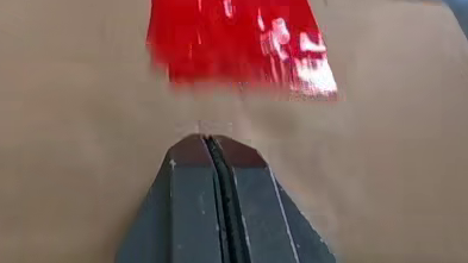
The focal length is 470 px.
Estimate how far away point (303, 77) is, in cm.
13.0
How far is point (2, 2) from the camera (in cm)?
13.1
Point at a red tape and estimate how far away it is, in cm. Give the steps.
Location: (239, 30)
Edge pixels: (150, 23), (323, 40)
Span in the image = √((323 − 150)² + (40 − 23)²) = 174 px
Physical span ≈ 5.1 cm
Distance = focal length × physical span ÷ span in the image = 470 × 5.1 ÷ 174 = 13.8 cm
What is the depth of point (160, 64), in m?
0.126
